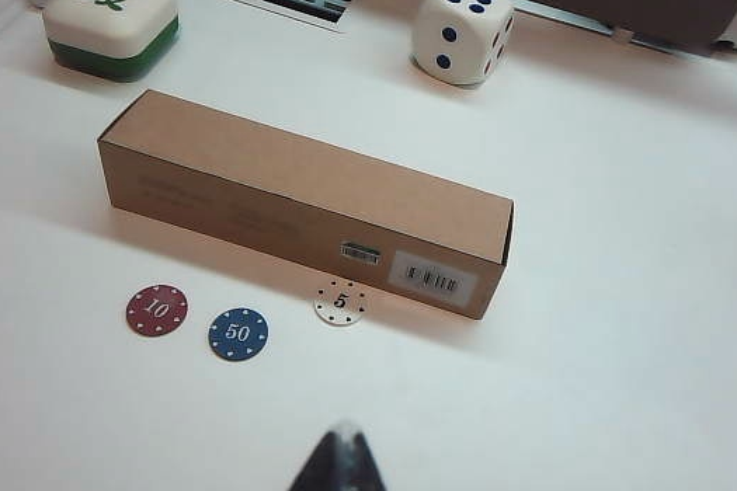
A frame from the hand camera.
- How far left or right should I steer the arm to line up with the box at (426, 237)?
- 18 millimeters right
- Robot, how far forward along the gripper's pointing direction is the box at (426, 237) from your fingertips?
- 288 millimeters
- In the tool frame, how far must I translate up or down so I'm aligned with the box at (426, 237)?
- 174 millimeters down
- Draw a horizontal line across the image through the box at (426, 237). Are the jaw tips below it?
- yes
